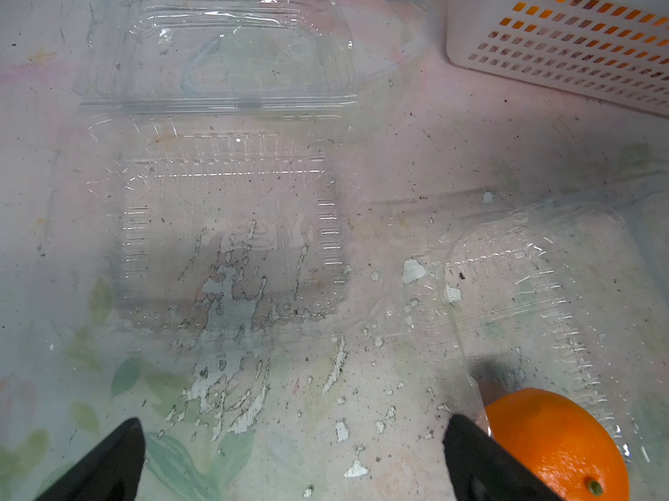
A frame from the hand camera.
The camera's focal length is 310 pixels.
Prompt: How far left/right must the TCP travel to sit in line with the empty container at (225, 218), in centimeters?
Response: left by 5.5

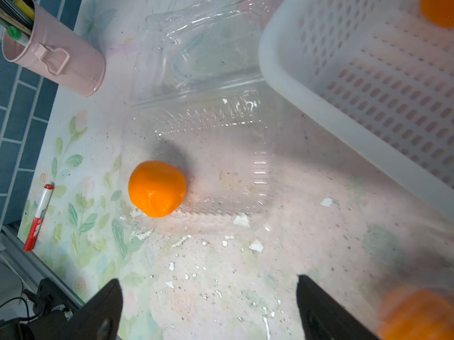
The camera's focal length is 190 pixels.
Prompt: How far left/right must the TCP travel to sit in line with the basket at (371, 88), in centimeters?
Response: right by 18.3

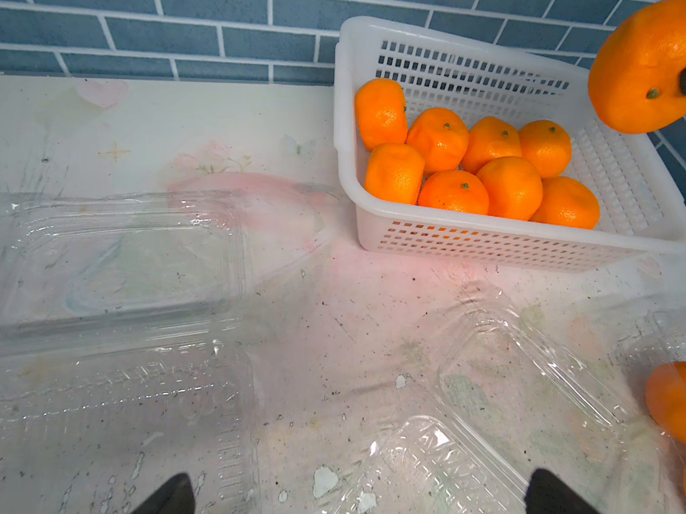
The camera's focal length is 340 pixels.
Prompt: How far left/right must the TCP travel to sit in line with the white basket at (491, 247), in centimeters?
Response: right by 13.7

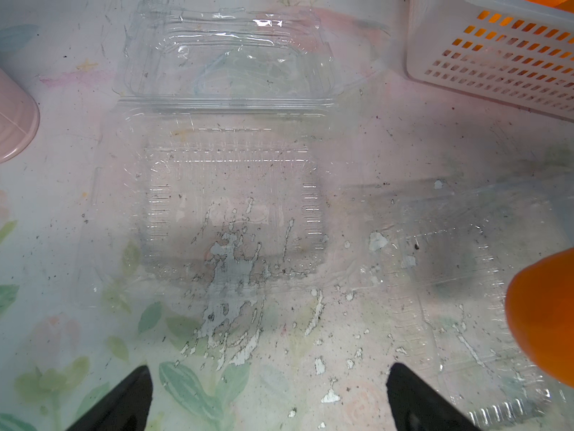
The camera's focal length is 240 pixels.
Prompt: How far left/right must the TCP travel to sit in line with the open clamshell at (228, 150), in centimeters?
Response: left by 4.5

